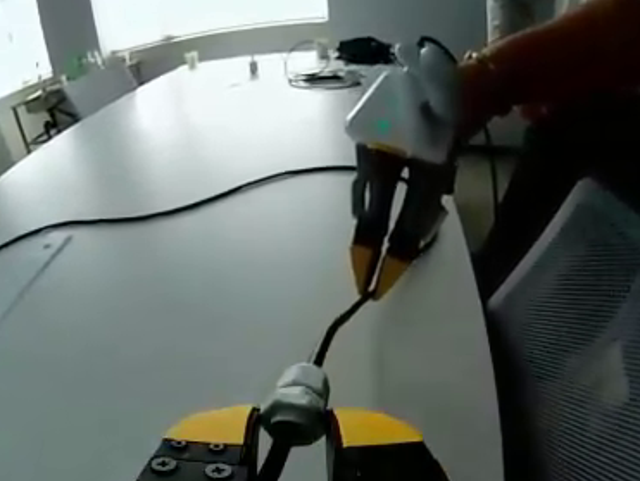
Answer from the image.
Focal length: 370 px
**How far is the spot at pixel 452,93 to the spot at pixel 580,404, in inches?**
9.1

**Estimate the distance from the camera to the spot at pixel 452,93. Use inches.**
7.9

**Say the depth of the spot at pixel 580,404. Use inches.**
7.6

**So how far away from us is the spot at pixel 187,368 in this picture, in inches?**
11.9

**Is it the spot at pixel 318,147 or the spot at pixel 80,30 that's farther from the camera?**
spot at pixel 80,30

